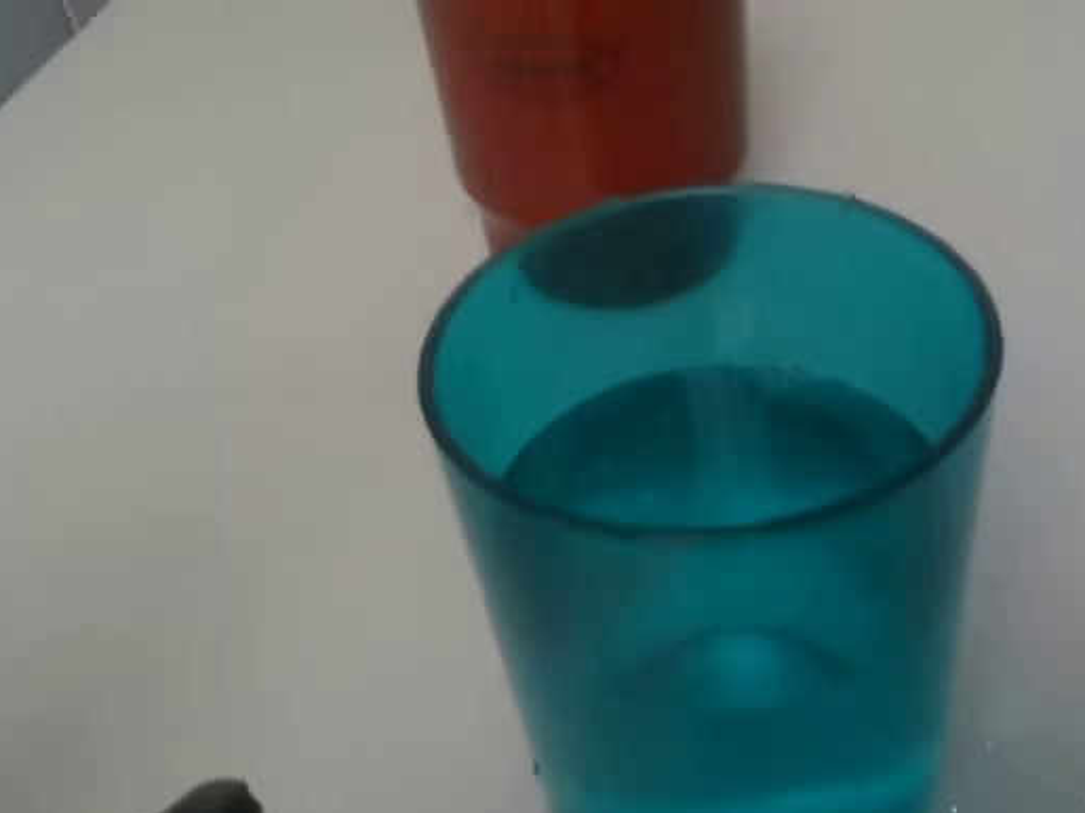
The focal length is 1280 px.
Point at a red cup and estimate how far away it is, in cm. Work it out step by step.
Location: (580, 104)
Opposite edges: (447, 125), (744, 120)
Size in pixels = sqrt((744 - 447)**2 + (125 - 120)**2) = 297 px
Physical size ~ 7.3 cm
Distance from the camera = focal length * physical size / size in pixels = 1280 * 7.3 / 297 = 31.5 cm
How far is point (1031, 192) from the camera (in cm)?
35.2
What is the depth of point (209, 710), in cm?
25.1
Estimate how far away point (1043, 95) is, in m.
0.39
